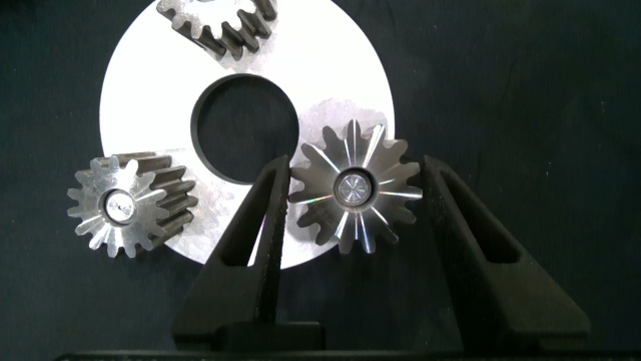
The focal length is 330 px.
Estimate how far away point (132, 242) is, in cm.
13.2
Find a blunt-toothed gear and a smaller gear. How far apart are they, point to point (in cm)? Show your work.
Blunt-toothed gear: pixel (134, 201), depth ≈ 12.9 cm
Smaller gear: pixel (241, 15), depth ≈ 12.0 cm
Difference in the image plane ≈ 8.3 cm
Depth difference = 12.9 − 12.0 = 0.9 cm
Straight-line distance = √(difference in the image plane² + depth difference²) = √(8.3² + 0.9²) = 8.3 cm
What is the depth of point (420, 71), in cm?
15.0
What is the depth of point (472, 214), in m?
0.096
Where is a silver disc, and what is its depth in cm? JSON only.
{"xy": [316, 58], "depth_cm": 14.5}
